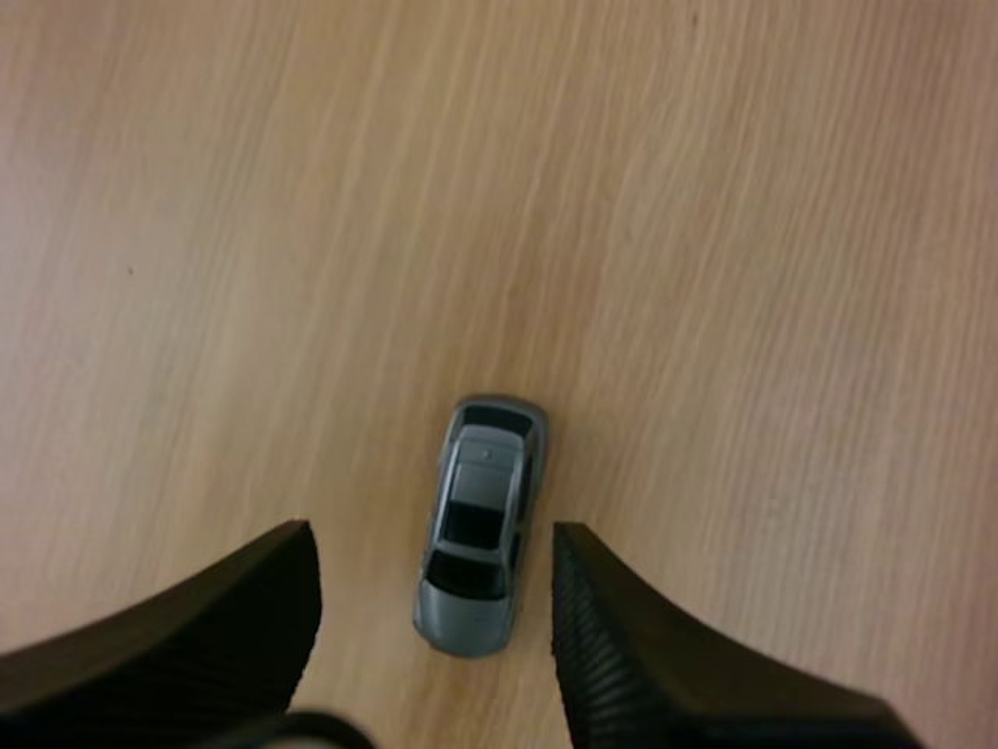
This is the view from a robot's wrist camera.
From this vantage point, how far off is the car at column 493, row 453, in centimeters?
About 15.1 centimeters from the camera.

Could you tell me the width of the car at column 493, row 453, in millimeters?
Approximately 24 millimeters.

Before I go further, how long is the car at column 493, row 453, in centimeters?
6.6 centimeters end to end.

